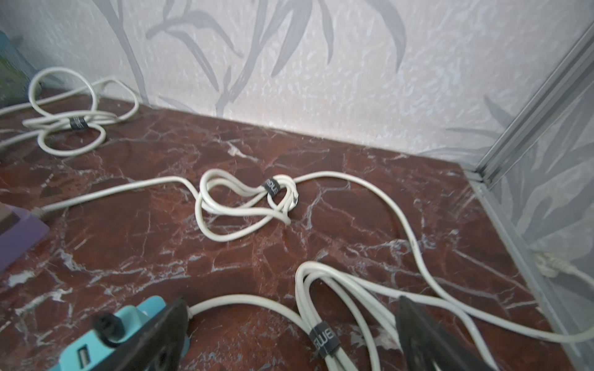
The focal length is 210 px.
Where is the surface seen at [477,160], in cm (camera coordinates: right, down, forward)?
(39.6, -5.1, 44.0)

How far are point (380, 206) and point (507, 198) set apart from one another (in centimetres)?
28.8

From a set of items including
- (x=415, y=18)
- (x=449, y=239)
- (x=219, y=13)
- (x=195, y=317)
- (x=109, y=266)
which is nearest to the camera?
(x=195, y=317)

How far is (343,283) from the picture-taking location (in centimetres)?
22.0

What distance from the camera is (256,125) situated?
46.6 centimetres

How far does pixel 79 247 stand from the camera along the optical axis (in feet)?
0.815

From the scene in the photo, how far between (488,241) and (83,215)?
1.824ft

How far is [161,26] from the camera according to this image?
16.78 inches

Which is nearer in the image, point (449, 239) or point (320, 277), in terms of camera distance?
point (320, 277)

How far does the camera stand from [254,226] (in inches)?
10.85

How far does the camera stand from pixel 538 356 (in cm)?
20.4

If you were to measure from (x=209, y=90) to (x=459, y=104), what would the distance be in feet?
1.706

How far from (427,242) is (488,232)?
4.00 inches

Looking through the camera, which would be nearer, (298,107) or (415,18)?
(415,18)

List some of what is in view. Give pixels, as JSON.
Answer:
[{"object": "teal power strip", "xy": [68, 359]}, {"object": "purple power strip", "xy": [19, 231]}]

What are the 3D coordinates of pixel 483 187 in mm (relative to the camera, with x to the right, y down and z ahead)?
(360, 1, 388)

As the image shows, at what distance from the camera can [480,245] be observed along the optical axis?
0.940ft

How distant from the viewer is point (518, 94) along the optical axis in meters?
0.365
